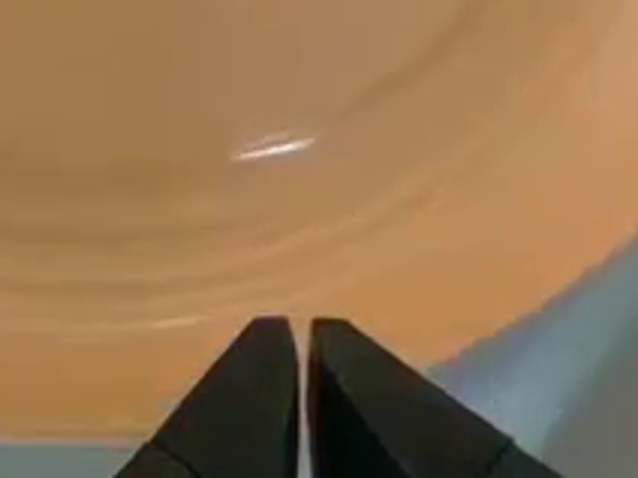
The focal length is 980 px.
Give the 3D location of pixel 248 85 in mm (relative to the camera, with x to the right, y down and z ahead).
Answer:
(-13, -27, 170)

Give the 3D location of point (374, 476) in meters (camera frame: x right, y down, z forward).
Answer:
(0.004, 0.018, 0.077)

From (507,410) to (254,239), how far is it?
54 millimetres

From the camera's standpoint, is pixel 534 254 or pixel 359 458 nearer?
pixel 359 458

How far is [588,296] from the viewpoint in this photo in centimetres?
18.3

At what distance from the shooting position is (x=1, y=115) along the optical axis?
0.163 meters

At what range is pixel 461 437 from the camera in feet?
0.256

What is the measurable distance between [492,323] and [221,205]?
0.161 feet

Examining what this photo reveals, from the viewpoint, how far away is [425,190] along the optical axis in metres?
0.172

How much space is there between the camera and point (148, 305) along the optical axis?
0.534 ft

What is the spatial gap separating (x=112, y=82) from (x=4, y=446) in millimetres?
65

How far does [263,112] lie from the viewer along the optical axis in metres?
0.170

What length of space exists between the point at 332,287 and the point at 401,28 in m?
0.048

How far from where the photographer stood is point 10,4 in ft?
0.536

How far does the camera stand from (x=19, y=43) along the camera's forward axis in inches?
6.44

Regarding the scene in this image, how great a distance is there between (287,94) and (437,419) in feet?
0.327

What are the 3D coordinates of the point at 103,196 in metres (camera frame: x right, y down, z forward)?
(-0.037, -0.007, 0.165)

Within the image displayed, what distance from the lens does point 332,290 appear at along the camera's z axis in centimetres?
16.5

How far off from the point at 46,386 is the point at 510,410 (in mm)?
81
